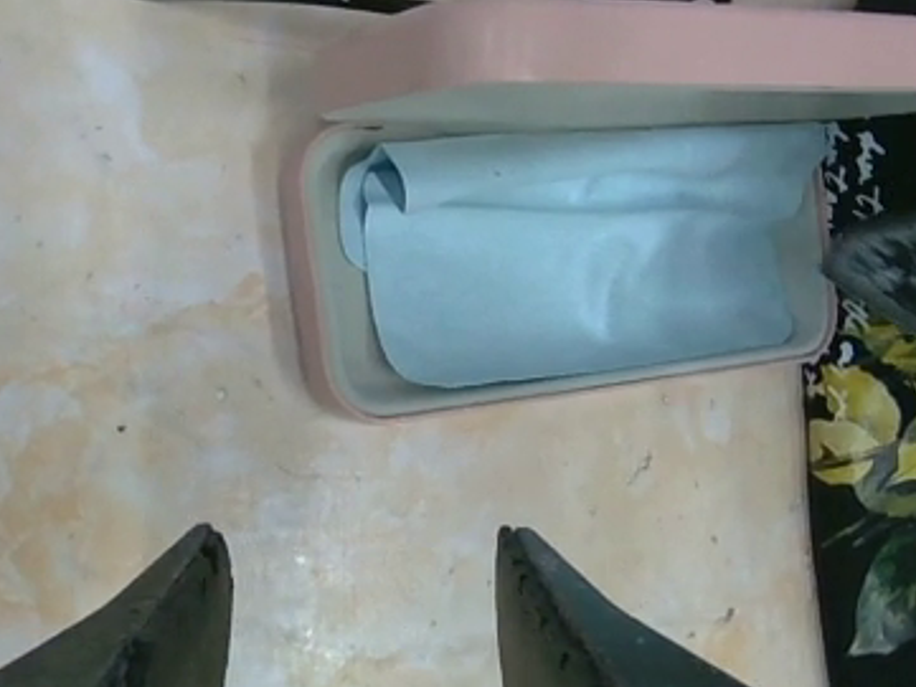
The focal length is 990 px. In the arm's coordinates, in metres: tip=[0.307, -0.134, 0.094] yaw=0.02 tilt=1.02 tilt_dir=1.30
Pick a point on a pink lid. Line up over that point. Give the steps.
Pink lid: pixel (511, 59)
Going straight down, the gripper lands at: (219, 541)
Offset right in the image ~ 0.025 m
Offset up in the image ~ 0.081 m
Image right, in the arm's axes = (cos(yaw), sin(yaw)) = (cos(0.02), sin(0.02)) = (1.000, 0.020)
Image up, in the arm's axes = (-sin(yaw), cos(yaw)) = (-0.020, 1.000)
Move = offset right * image right + offset up * image up = 0.025 * (1.000, 0.020) + 0.081 * (-0.020, 1.000) = (0.023, 0.082) m
New position = tip + move = (0.307, -0.134) + (0.023, 0.082) = (0.330, -0.052) m
Distance to move = sqrt(0.023**2 + 0.082**2) = 0.085 m
Already lined up (within 0.02 m)? 0.085 >= 0.02, so no
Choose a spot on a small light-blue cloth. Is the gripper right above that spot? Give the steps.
Small light-blue cloth: pixel (523, 254)
Going straight down, the gripper lands at: (219, 541)
Offset right in the image ~ 0.075 m
Offset up in the image ~ 0.072 m
Image right, in the arm's axes = (cos(yaw), sin(yaw)) = (cos(0.02), sin(0.02)) = (1.000, 0.020)
Image up, in the arm's axes = (-sin(yaw), cos(yaw)) = (-0.020, 1.000)
Move = offset right * image right + offset up * image up = 0.075 * (1.000, 0.020) + 0.072 * (-0.020, 1.000) = (0.074, 0.073) m
New position = tip + move = (0.307, -0.134) + (0.074, 0.073) = (0.381, -0.061) m
Distance to move = sqrt(0.074**2 + 0.073**2) = 0.104 m
Lined up (within 0.02 m)? 0.104 >= 0.02, so no
